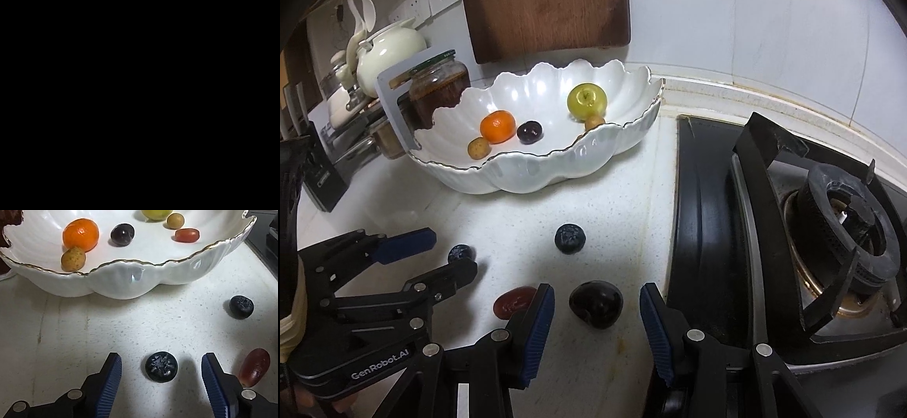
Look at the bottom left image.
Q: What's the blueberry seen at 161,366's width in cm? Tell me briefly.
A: The blueberry seen at 161,366: about 2.2 centimetres.
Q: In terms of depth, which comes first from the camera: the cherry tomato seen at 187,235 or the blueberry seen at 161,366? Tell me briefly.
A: The blueberry, it seems.
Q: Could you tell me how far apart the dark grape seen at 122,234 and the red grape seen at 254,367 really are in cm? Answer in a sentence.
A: I'd say 18.7 centimetres.
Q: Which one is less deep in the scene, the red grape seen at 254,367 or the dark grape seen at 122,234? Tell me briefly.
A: Closer: the red grape
